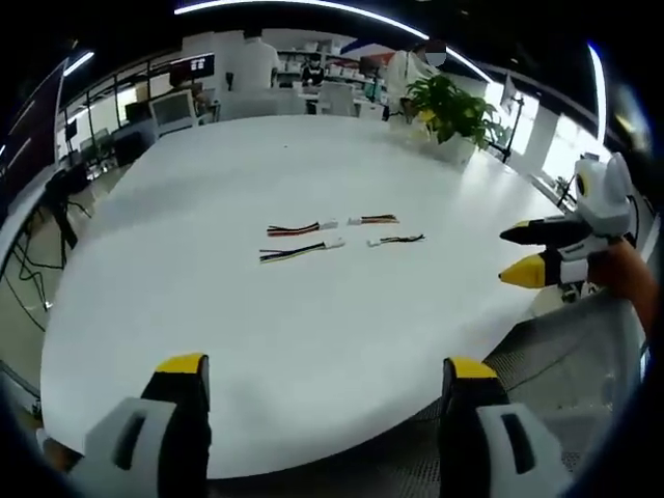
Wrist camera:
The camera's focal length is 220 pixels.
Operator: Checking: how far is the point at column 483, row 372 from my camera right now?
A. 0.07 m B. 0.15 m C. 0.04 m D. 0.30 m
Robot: A. 0.07 m
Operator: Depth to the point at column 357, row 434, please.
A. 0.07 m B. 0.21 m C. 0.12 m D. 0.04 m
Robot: C. 0.12 m
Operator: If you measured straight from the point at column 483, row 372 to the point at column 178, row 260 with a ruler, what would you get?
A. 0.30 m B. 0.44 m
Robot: A. 0.30 m
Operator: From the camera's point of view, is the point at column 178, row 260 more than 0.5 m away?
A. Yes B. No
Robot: B. No
